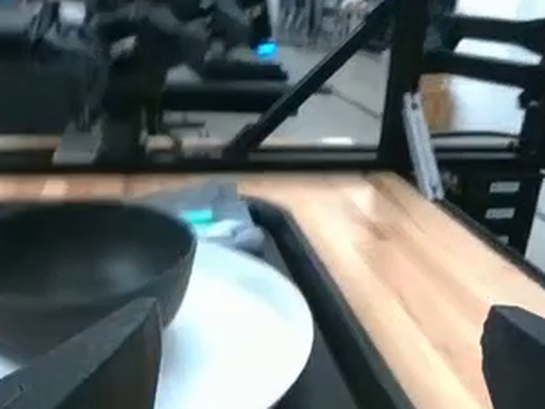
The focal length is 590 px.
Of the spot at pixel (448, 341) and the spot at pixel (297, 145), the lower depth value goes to the spot at pixel (448, 341).
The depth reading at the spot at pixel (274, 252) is 58.4 centimetres.
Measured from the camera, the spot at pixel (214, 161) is 82.3 centimetres away.
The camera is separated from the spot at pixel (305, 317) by 39.1 centimetres.
